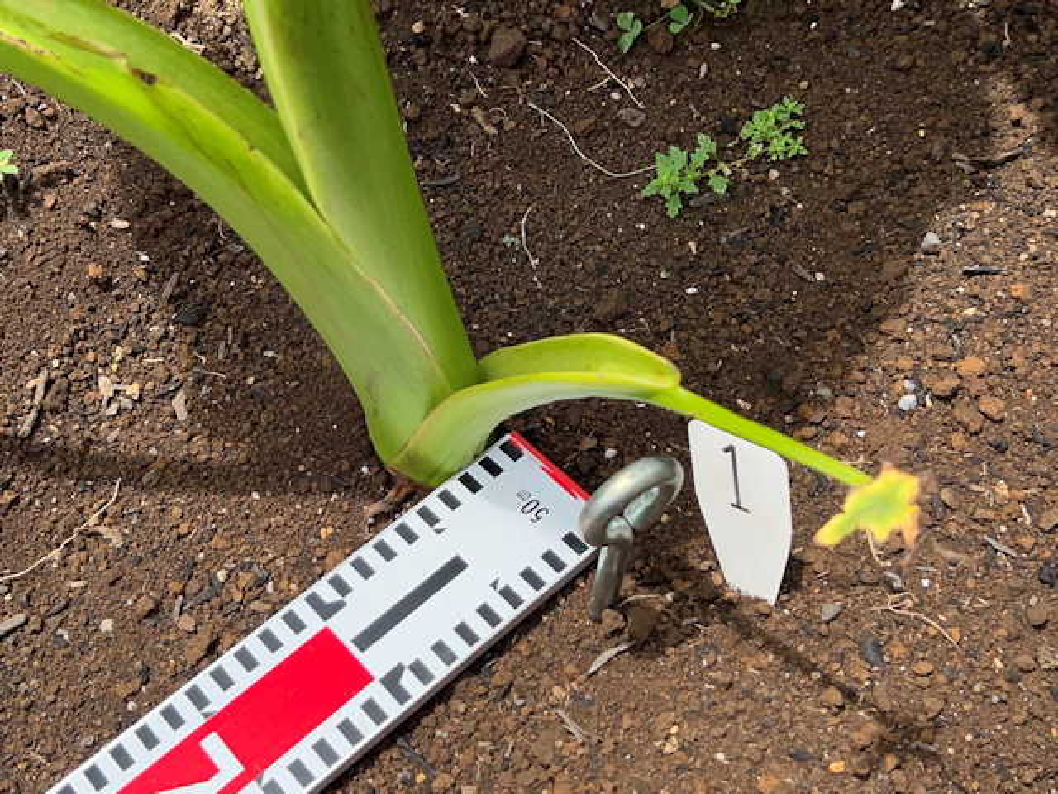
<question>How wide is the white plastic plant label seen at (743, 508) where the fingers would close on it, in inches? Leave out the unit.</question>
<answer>1.2</answer>
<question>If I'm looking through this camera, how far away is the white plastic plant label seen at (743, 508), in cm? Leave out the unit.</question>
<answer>47.6</answer>
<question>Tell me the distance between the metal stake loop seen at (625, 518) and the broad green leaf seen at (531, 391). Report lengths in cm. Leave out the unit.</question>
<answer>6.3</answer>
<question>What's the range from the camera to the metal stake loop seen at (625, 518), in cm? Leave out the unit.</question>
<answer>49.0</answer>
